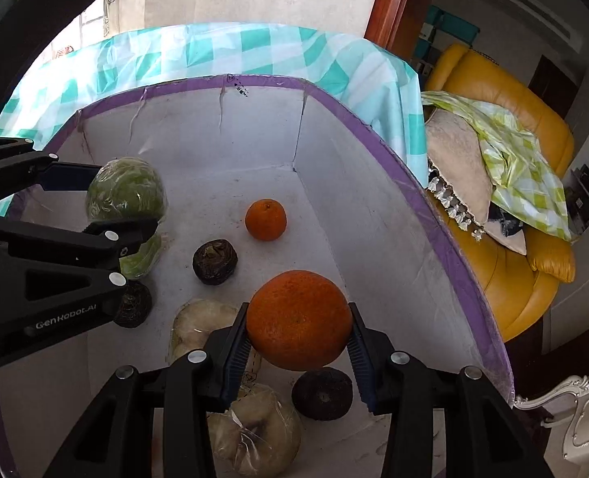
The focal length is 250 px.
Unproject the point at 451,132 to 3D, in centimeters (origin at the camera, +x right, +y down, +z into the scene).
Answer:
(44.2, -30.8, 56.4)

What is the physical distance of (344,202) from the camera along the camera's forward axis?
0.207 metres

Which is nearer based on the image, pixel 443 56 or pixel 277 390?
pixel 277 390

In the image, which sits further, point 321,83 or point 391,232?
point 321,83

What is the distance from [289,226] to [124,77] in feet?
1.601

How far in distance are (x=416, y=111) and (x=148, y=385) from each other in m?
0.338

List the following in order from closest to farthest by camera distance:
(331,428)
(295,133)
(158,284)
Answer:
1. (331,428)
2. (158,284)
3. (295,133)

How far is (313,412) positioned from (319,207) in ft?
0.615

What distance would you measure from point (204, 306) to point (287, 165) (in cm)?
20.2

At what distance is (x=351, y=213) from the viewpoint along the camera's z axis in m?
0.201

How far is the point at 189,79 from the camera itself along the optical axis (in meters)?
0.192

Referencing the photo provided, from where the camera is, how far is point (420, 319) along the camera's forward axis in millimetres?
130

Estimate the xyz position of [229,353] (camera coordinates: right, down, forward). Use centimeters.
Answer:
(-2.3, 3.9, 7.8)

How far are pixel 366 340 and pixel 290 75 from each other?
14.83 inches

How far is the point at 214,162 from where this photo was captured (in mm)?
269

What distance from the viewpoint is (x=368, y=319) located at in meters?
0.187

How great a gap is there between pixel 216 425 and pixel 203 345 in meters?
0.052

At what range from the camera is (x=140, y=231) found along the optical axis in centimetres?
11.7

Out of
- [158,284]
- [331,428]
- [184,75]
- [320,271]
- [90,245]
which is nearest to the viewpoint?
[90,245]

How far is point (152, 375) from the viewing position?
0.066 meters

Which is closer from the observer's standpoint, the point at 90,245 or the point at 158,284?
the point at 90,245

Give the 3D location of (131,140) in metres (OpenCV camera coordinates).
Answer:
(-0.171, -0.105, 0.209)

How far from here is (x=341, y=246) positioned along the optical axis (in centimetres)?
22.0
